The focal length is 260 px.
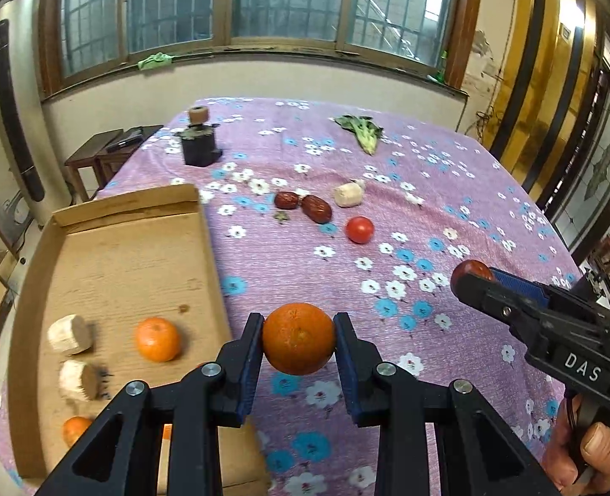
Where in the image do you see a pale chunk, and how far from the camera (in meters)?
(347,196), 0.321 meters

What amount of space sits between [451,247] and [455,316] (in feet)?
0.35

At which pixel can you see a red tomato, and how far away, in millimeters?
(359,230), 278 millimeters

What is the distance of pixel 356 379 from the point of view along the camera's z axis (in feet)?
0.25

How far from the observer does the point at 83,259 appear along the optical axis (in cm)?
21.3

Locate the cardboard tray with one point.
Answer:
(205, 246)

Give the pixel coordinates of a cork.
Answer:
(198, 115)

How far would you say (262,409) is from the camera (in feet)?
0.53

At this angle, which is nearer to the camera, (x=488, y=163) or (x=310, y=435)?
(x=310, y=435)

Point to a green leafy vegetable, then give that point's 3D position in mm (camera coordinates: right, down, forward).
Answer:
[364, 133], at (121, -234, 485)

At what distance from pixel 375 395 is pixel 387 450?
0.94 inches

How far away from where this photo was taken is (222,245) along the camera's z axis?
26.9cm

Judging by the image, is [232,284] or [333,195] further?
[333,195]

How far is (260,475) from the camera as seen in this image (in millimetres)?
125

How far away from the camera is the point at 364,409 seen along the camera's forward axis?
0.07 metres

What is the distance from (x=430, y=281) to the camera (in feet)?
0.87

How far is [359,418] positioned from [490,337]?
24.6 cm

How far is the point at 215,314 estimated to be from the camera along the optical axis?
208 millimetres

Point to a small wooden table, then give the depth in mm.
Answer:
(107, 157), 975 mm

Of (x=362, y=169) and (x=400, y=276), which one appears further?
(x=362, y=169)

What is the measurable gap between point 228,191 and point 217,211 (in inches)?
1.72

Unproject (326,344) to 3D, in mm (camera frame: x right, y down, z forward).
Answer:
(9, 41, 105)

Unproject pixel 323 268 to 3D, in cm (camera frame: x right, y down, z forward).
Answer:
(1.9, 2.0, 26.0)
